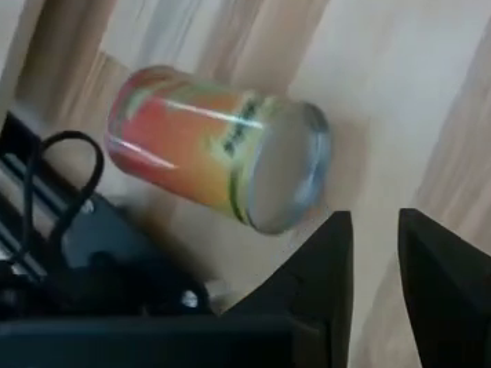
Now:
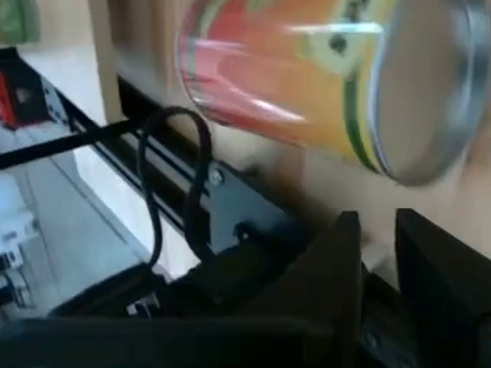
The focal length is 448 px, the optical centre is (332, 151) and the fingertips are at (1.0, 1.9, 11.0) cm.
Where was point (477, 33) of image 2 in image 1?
[321, 150]
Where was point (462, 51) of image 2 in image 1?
[310, 159]
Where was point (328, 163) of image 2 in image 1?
[198, 212]
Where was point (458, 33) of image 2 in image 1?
[310, 146]
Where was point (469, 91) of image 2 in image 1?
[311, 183]
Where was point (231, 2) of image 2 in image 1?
[161, 90]
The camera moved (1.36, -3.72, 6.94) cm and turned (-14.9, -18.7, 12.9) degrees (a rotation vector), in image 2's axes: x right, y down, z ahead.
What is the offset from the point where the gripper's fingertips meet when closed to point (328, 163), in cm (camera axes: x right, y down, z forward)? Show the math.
In image 1: (198, 212)
Lens distortion: small
Without the rotation = (198, 212) rotated by (14.9, 18.7, -12.9) degrees = (351, 106)
Parallax in y = 106 − 163 = -57 px
Pixels from centre = 106 − 151 = -45 px
Depth = (focal length × move down − pixels from centre × move ahead) / parallax = (448 × (-3.72) − (-45) × 6.94) / (-57) = (-1666.56 − (-312.3)) / (-57) = -1354.26 / (-57) = 23.8 cm
Right of the camera = (x − centre x) × depth / focal length = (328 − 332) × 23.8 / 448 = -0.2 cm
Down from the camera = (y − centre y) × depth / focal length = (163 − 151) × 23.8 / 448 = 0.6 cm
From the fingertips = (right, down, depth) − fingertips = (-0.2, 0.6, 23.8) − (1.0, 1.9, 11.0) = (-1.2, -1.3, 12.8) cm
Between the fingers? no
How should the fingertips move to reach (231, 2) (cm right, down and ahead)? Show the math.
In image 1: (161, 90)
Lens distortion: small
Without the rotation = (161, 90) rotated by (14.9, 18.7, -12.9) degrees = (287, -2)
Parallax in x = 287 − 231 = 56 px
Pixels from centre = 287 − 332 = -45 px
Depth = (focal length × move right − pixels from centre × move ahead) / parallax = (448 × 1.36 − (-45) × 6.94) / 56 = (609.28 − (-312.3)) / 56 = 921.58 / 56 = 16.5 cm
Right of the camera = (x − centre x) × depth / focal length = (231 − 332) × 16.5 / 448 = -3.7 cm
Down from the camera = (y − centre y) × depth / focal length = (2 − 151) × 16.5 / 448 = -5.5 cm
From the fingertips = (right, down, depth) − fingertips = (-3.7, -5.5, 16.5) − (1.0, 1.9, 11.0) = (-4.7, -7.4, 5.5) cm
Between the fingers? no
